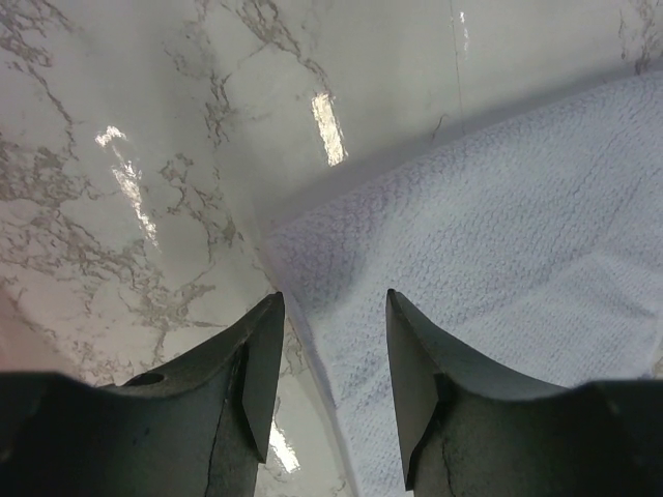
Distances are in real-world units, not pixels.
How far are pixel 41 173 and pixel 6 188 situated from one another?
0.041ft

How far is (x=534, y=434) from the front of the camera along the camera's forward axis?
44mm

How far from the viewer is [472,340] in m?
0.233

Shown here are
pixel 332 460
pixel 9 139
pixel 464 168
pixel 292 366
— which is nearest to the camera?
pixel 9 139

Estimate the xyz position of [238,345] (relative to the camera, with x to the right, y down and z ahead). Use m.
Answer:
(-0.023, 0.022, 0.093)

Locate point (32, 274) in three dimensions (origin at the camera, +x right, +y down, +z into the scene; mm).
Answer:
(-114, 9, 150)

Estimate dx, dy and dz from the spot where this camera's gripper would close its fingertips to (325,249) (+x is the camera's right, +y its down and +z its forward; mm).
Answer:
(-3, -19, 19)

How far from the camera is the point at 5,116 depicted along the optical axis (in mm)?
128

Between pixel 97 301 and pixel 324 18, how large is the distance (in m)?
0.140

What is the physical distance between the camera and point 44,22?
121 mm

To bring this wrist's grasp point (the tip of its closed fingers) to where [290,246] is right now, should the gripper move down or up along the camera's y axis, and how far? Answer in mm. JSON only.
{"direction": "up", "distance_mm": 20}

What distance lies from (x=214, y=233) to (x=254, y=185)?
2.5 cm

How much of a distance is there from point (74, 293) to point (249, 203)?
0.252ft

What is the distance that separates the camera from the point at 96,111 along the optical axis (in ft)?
0.441

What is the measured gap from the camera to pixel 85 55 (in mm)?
127

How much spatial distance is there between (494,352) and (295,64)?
0.648ft

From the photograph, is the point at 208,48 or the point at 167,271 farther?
the point at 167,271

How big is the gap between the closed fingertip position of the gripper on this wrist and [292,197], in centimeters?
4.8

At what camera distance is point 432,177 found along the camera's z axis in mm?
172

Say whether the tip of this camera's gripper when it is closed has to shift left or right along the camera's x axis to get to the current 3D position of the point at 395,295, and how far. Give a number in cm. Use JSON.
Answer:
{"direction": "right", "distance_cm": 2.1}

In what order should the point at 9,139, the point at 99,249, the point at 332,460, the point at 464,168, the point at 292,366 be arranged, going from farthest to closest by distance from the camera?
the point at 332,460, the point at 292,366, the point at 464,168, the point at 99,249, the point at 9,139

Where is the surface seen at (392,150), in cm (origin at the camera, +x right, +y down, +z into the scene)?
(2.3, -4.2, 17.4)

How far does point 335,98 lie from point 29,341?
0.155 meters

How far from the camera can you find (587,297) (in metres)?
0.250

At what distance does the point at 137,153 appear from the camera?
14.4 centimetres

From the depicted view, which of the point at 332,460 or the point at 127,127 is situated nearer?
the point at 127,127

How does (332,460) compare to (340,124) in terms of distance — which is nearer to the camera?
(340,124)
